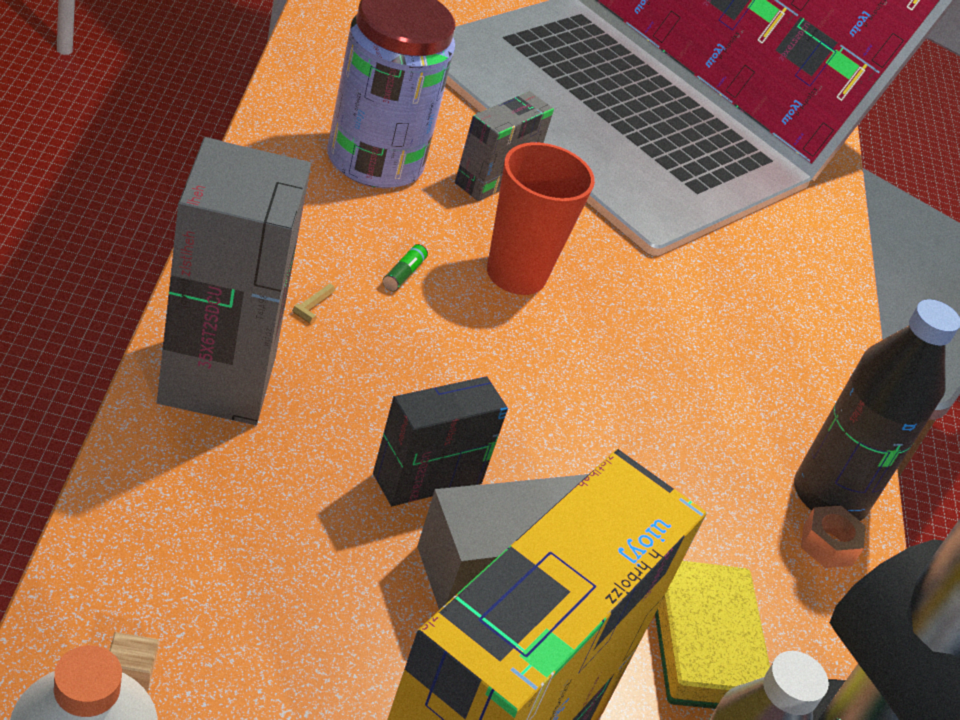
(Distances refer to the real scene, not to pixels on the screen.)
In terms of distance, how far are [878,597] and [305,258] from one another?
21.02 inches

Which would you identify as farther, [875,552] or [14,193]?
[14,193]

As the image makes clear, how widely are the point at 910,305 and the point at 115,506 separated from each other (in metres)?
1.306

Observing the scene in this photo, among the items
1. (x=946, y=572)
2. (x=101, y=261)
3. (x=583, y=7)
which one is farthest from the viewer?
(x=101, y=261)

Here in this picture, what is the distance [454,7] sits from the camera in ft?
4.772

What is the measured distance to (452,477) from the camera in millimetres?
985

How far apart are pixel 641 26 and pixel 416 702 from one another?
0.928 metres

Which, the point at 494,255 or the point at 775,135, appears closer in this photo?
the point at 494,255

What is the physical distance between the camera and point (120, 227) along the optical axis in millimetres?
2389

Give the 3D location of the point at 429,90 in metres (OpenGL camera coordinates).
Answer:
(-0.040, 0.213, -1.157)

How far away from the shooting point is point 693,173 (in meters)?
1.318

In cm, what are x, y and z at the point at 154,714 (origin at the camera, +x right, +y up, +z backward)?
(-15.8, -17.2, -71.0)

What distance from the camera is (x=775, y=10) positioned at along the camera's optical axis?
1390 millimetres

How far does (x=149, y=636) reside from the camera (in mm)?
864

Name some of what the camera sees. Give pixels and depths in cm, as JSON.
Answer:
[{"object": "nut", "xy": [840, 529], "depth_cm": 104.5}, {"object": "cup", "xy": [535, 216], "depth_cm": 109.8}]

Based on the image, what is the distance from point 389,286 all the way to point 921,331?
0.399 m

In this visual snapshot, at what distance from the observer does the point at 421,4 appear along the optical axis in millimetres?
1160

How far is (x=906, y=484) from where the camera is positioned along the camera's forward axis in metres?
2.378
